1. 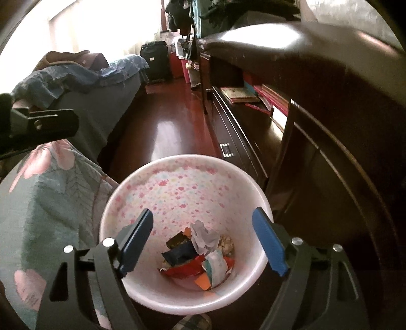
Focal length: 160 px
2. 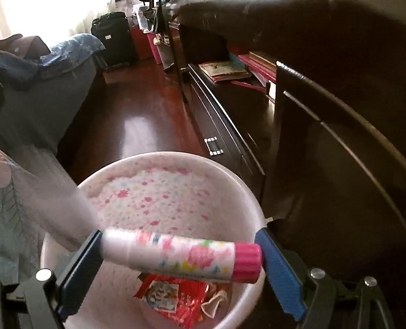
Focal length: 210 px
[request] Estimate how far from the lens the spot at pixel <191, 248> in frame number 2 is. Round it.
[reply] About 10 cm.
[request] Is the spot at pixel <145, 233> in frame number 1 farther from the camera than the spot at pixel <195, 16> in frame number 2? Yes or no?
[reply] No.
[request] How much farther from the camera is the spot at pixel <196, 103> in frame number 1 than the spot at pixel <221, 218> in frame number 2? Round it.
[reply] 123 cm.
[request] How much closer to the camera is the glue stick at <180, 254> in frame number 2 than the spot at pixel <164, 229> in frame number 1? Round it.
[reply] 24 cm.
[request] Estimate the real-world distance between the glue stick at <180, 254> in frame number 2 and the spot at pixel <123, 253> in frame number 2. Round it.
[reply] About 3 cm.
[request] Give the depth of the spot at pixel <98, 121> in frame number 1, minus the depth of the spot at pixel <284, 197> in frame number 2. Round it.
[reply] 50 cm.
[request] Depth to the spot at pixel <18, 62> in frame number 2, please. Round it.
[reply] About 50 cm.
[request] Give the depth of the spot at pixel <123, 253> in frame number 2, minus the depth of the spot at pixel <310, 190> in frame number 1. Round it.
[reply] -6 cm.
